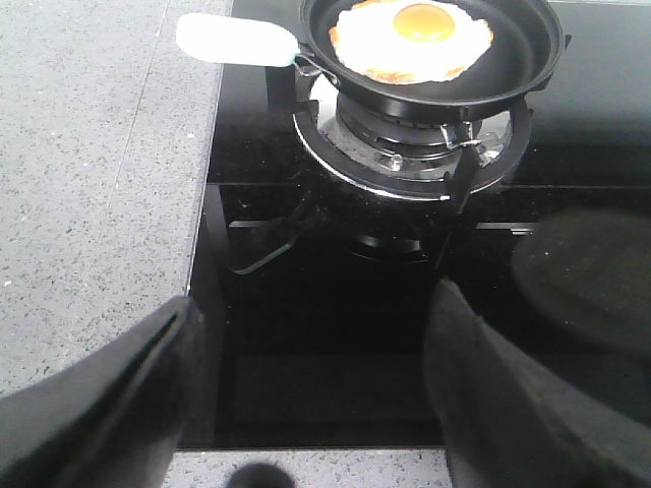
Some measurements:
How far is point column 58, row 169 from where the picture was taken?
34.7 centimetres
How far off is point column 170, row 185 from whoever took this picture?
34.3 centimetres
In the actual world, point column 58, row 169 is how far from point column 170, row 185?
7.9 centimetres
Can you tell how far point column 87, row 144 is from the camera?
36.2 centimetres
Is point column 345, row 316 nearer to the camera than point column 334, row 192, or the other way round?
point column 345, row 316
